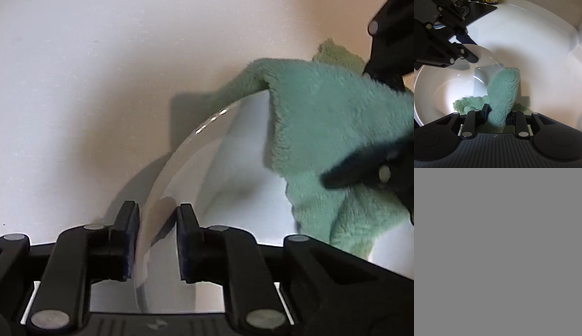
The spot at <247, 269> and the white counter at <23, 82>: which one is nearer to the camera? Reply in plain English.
Of the spot at <247, 269> and the white counter at <23, 82>, the camera is closer to the spot at <247, 269>.
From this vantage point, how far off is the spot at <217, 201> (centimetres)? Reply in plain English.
The spot at <217, 201> lies at roughly 19.4 cm from the camera.
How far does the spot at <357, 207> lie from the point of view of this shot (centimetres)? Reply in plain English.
From the viewpoint of this photo, the spot at <357, 207> is 18.3 cm away.
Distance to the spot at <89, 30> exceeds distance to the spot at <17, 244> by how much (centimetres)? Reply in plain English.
Depth-wise, the spot at <89, 30> exceeds the spot at <17, 244> by 17.1 cm.
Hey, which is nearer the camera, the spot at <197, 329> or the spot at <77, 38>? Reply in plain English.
The nearer to the camera, of the spot at <197, 329> and the spot at <77, 38>, is the spot at <197, 329>.
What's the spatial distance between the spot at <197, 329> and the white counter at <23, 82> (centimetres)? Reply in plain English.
The distance separating the spot at <197, 329> and the white counter at <23, 82> is roughly 24.2 cm.
